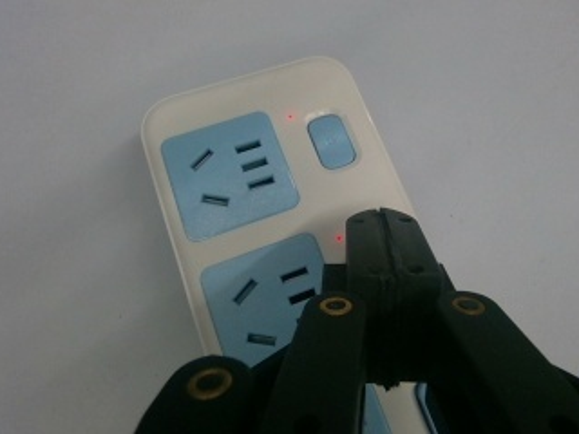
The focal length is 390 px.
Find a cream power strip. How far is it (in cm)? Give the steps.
Location: (230, 163)
Opposite edges: (171, 242), (397, 177)
Apparent size = √((397 − 171)² + (242 − 177)²) = 235 px
Real size ≈ 6.9 cm
Depth = focal length × real size ÷ apparent size = 390 × 6.9 ÷ 235 = 11.5 cm
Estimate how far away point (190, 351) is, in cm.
13.0
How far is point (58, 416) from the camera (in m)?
0.123
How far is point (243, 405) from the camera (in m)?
0.053
